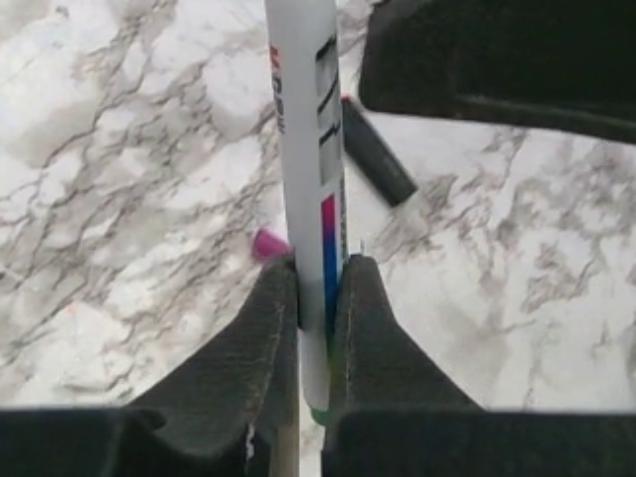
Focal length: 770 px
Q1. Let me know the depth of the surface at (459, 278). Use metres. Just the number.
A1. 0.473

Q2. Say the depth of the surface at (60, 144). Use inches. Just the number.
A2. 15.3

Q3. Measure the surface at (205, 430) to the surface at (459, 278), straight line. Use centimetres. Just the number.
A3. 41.4

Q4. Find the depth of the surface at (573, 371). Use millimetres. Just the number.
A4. 483

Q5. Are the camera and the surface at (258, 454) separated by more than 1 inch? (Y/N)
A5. Y.

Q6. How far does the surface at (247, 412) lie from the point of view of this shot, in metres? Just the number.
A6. 0.079

